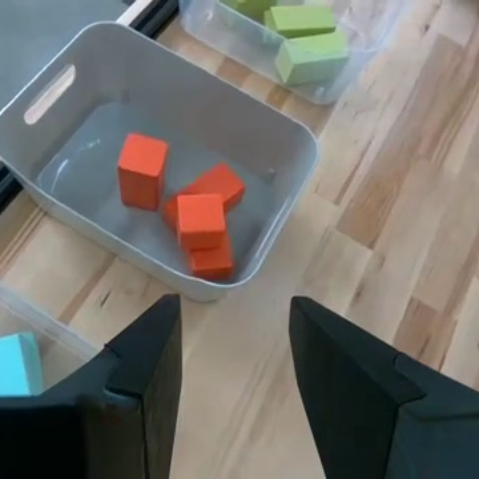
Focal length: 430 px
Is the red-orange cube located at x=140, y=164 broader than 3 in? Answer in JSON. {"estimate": false}
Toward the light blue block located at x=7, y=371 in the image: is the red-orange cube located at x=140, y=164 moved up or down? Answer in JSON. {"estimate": "down"}
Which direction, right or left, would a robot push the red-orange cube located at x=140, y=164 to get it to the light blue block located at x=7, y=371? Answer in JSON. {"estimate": "left"}
